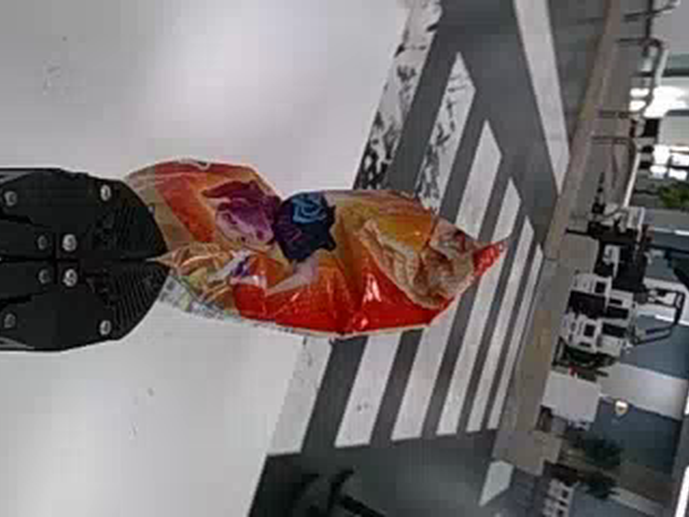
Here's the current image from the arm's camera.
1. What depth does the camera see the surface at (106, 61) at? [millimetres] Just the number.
322
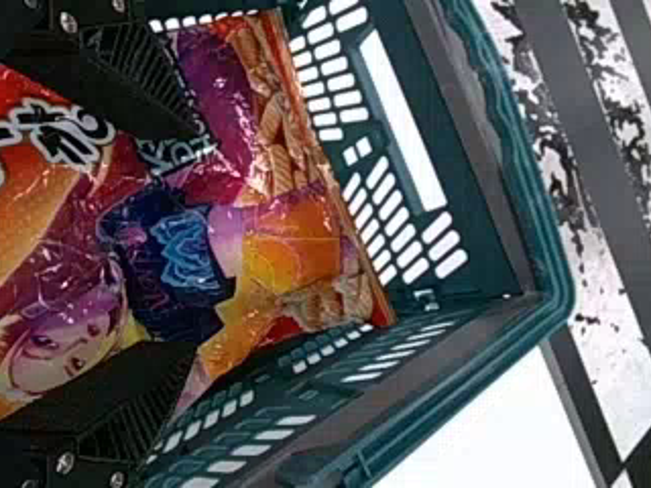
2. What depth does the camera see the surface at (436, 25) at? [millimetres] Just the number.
165
